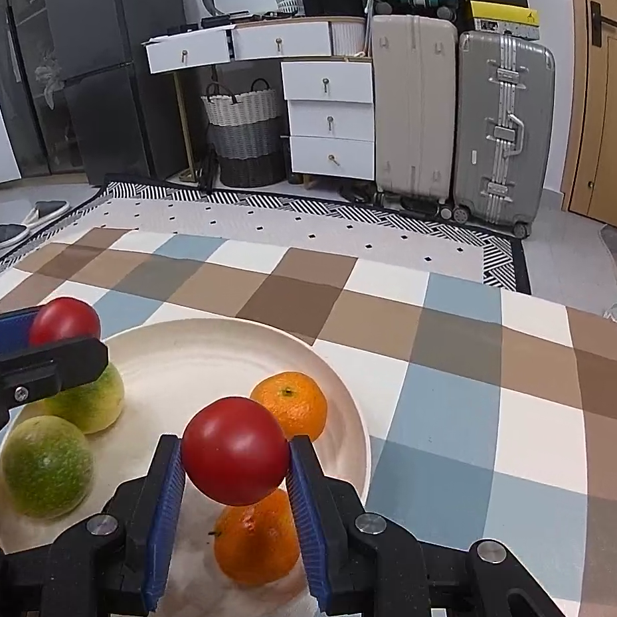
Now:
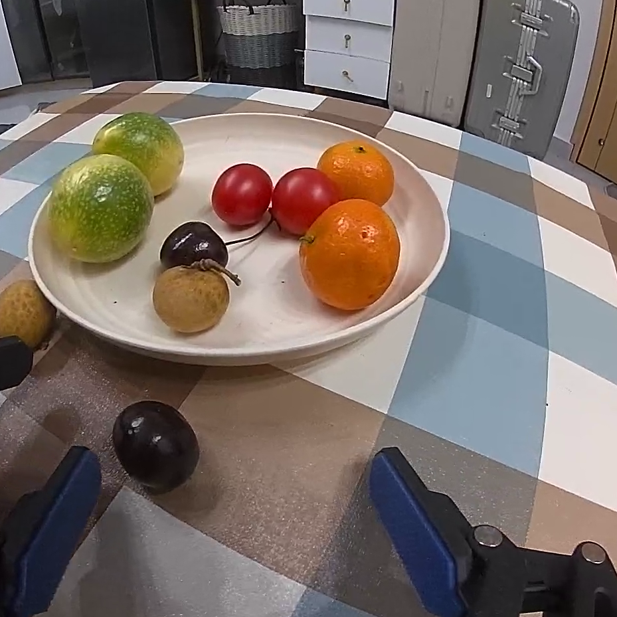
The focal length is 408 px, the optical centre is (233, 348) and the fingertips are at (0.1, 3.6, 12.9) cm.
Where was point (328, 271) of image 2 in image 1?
[234, 565]
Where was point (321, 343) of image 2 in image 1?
out of view
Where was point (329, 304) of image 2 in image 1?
[241, 585]
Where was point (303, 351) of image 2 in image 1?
out of view
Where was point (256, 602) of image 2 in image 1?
out of view
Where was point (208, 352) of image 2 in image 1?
out of view
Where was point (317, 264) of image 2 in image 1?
[225, 557]
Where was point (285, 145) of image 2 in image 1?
[228, 353]
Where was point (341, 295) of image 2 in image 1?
[250, 580]
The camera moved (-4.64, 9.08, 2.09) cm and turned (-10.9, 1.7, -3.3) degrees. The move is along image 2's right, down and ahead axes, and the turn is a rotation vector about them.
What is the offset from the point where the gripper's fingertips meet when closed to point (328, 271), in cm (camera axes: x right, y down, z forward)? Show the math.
Match in image 1: (234, 565)
Lens distortion: too large to triangulate
Depth by eye: about 15.4 cm
Right of the camera = (x - centre x) * depth / focal length = (328 - 233) * 15.4 / 408 = 3.6 cm
Down from the camera = (y - centre y) * depth / focal length = (271 - 348) * 15.4 / 408 = -2.9 cm
Offset = (right, down, depth) - fingertips = (3.6, -2.9, 15.4) - (0.1, 3.6, 12.9) = (3.5, -6.5, 2.5) cm
Between the fingers? no
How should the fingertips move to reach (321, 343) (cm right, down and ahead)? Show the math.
Match in image 1: out of view, so can't triangulate
Depth by eye: about 13.5 cm
Right of the camera = (x - centre x) * depth / focal length = (321 - 233) * 13.5 / 408 = 2.9 cm
Down from the camera = (y - centre y) * depth / focal length = (343 - 348) * 13.5 / 408 = -0.2 cm
Offset = (right, down, depth) - fingertips = (2.9, -0.2, 13.5) - (0.1, 3.6, 12.9) = (2.8, -3.8, 0.6) cm
Between the fingers? no
